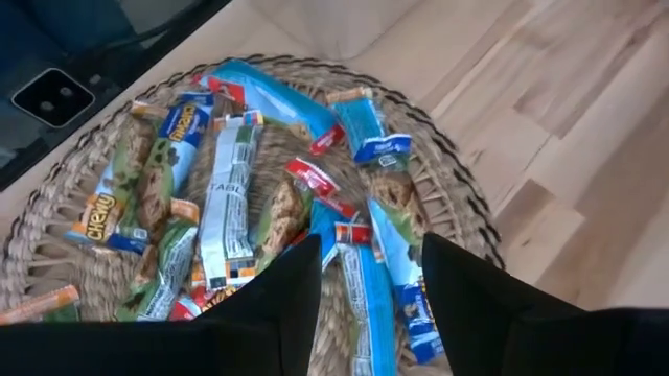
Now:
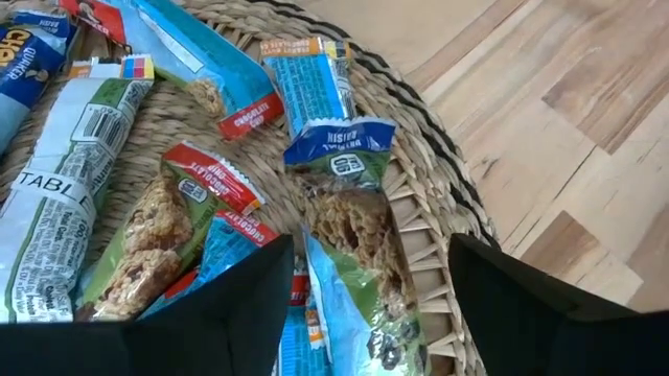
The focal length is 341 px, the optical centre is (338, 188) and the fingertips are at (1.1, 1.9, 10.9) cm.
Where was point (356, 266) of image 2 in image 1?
[397, 212]
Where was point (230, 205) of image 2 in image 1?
[321, 192]
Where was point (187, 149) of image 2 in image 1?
[296, 162]
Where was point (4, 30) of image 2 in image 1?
[181, 107]
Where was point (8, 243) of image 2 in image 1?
[216, 218]
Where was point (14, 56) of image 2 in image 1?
[190, 121]
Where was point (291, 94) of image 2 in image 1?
[349, 125]
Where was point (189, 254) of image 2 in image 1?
[302, 220]
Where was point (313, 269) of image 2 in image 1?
[374, 218]
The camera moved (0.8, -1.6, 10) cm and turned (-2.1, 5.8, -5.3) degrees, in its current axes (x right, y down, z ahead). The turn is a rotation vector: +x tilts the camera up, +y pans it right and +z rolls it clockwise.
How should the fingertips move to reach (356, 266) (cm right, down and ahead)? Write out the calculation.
Match in image 1: (397, 212)
Lens distortion: small
Corrected for the turn = (397, 212) rotated by (2.1, -5.8, 5.3) degrees = (360, 203)
Shift in y = 203 - 266 = -63 px
Pixels from centre = 203 - 188 = 15 px
Depth = (focal length * move down - pixels from centre * move ahead) / shift = (341 * (-1.6) - 15 * 10) / (-63) = (-545.6 - 150) / (-63) = -695.6 / (-63) = 11.0 cm
Right of the camera = (x - centre x) * depth / focal length = (356 - 338) * 11.0 / 341 = 0.6 cm
Down from the camera = (y - centre y) * depth / focal length = (266 - 188) * 11.0 / 341 = 2.5 cm
From the fingertips = (right, down, depth) - fingertips = (0.6, 2.5, 11.0) - (1.1, 1.9, 10.9) = (-0.5, 0.6, 0.1) cm
Is that point where the fingertips would close? yes
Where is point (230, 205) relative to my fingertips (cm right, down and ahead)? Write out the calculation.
Match in image 1: (321, 192)
Lens distortion: small
Corrected for the turn = (321, 192) rotated by (2.1, -5.8, 5.3) degrees = (286, 176)
Shift in x = 286 - 230 = 56 px
Pixels from centre = 286 - 338 = -52 px
Depth = (focal length * move right - pixels from centre * move ahead) / shift = (341 * 0.8 - (-52) * 10) / 56 = (272.8 - (-520)) / 56 = 792.8 / 56 = 14.2 cm
Right of the camera = (x - centre x) * depth / focal length = (230 - 338) * 14.2 / 341 = -4.5 cm
Down from the camera = (y - centre y) * depth / focal length = (205 - 188) * 14.2 / 341 = 0.7 cm
From the fingertips = (right, down, depth) - fingertips = (-4.5, 0.7, 14.2) - (1.1, 1.9, 10.9) = (-5.6, -1.2, 3.3) cm
Is that point where the fingertips would close? no
